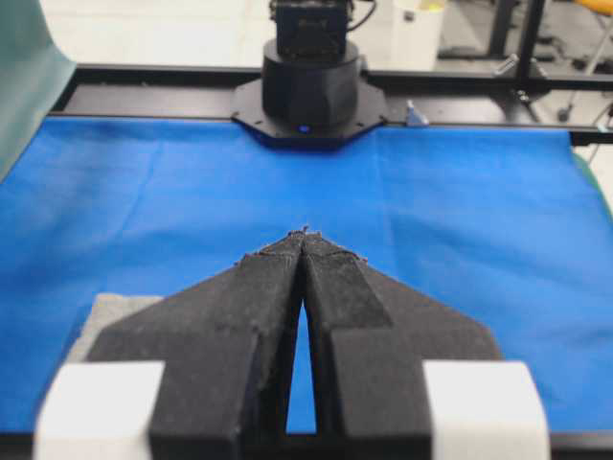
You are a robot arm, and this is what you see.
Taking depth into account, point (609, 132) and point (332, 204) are 15.1 inches apart.
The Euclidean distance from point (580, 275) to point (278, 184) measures 12.4 inches.
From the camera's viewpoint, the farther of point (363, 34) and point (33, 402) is point (363, 34).
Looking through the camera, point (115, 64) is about 36.0 inches away.
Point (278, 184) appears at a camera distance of 26.4 inches.
